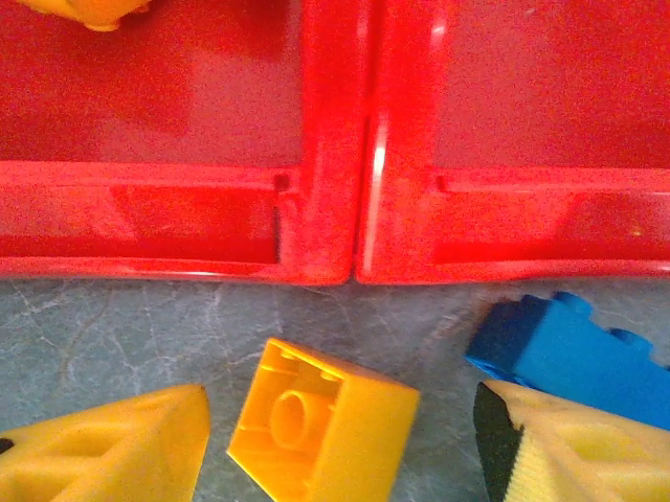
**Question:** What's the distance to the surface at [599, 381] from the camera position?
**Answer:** Approximately 8.9 cm.

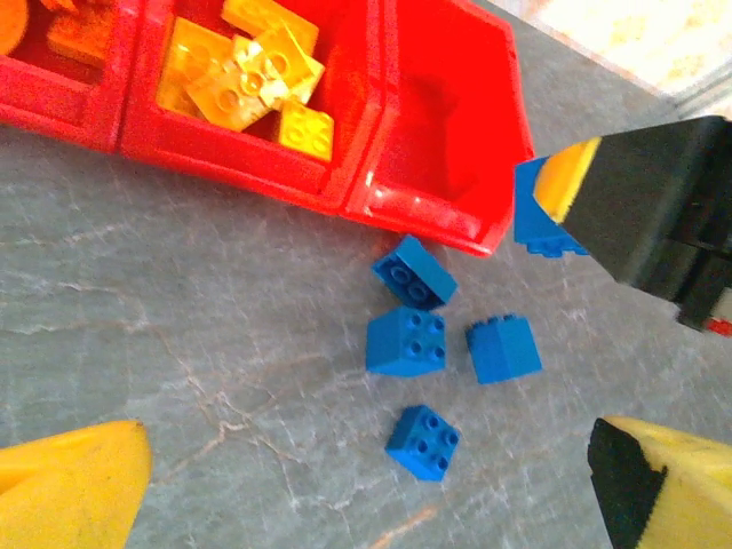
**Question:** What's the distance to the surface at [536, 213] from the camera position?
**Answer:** Approximately 21.0 cm.

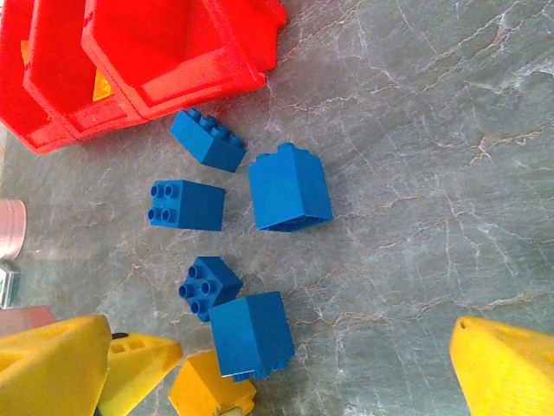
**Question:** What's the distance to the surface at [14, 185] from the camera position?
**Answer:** Approximately 54.5 cm.

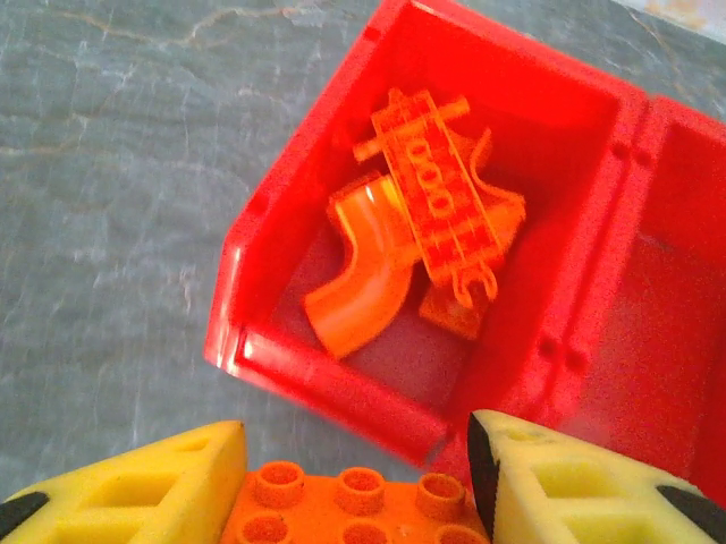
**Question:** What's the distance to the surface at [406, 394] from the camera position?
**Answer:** Approximately 21.8 cm.

